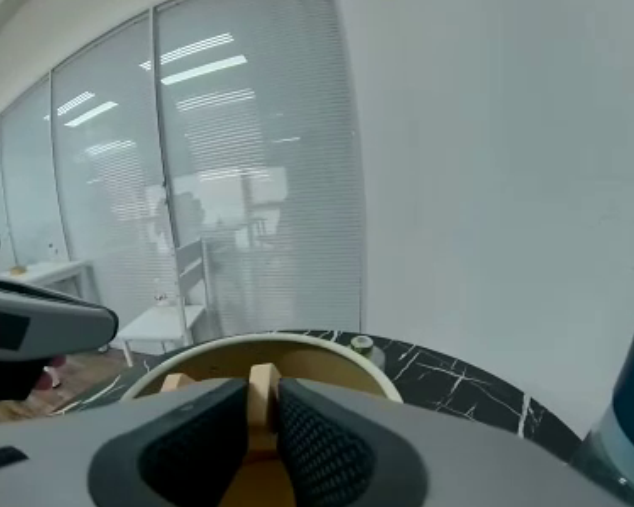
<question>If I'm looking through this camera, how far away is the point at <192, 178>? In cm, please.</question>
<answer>127.7 cm</answer>
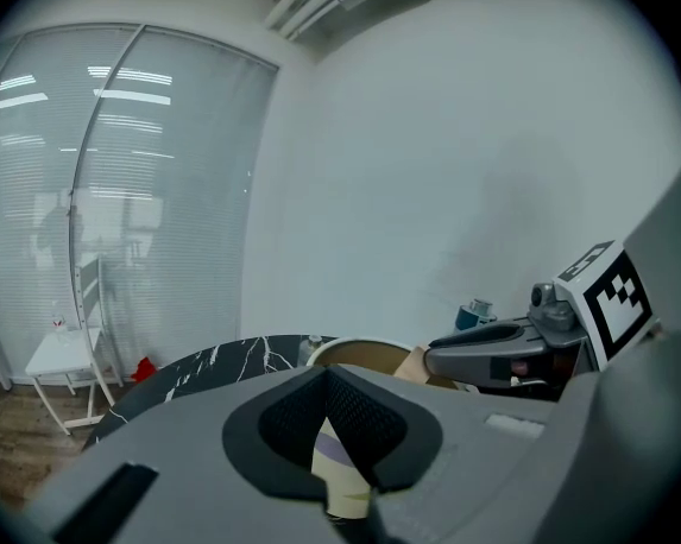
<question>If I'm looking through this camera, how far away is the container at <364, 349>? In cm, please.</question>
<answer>25.5 cm</answer>
